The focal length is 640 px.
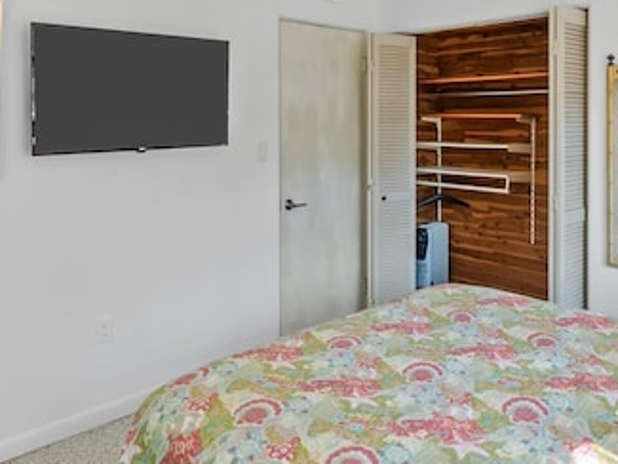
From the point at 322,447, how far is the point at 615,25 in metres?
2.66

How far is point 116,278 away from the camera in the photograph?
3140mm

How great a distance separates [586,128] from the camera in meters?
3.23

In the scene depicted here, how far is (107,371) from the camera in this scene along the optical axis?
318 cm

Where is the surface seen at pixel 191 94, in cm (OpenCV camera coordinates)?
(-59, -70, 319)

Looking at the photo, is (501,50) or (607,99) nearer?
(607,99)

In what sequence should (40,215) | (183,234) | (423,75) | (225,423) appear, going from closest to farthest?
1. (225,423)
2. (40,215)
3. (183,234)
4. (423,75)

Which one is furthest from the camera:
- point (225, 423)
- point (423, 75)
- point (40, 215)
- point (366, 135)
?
point (423, 75)

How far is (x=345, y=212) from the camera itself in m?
4.19

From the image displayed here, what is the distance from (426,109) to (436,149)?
1.08 ft

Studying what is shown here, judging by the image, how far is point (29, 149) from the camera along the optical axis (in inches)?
109

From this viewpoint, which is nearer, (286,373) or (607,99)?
(286,373)

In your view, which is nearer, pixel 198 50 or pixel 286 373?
pixel 286 373

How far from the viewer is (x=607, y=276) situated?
3.27m

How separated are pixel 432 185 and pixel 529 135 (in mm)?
849

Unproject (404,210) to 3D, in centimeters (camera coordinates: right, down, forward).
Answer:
(64, -16, 427)

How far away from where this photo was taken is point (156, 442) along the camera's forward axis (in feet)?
5.60

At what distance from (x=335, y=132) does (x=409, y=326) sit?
80.2 inches

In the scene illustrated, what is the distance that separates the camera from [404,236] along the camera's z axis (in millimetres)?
4300

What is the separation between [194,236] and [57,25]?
1241 mm

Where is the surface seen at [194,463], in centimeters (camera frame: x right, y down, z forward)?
(-26, 53, 156)

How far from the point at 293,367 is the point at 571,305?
1955 mm

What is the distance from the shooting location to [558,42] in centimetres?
307
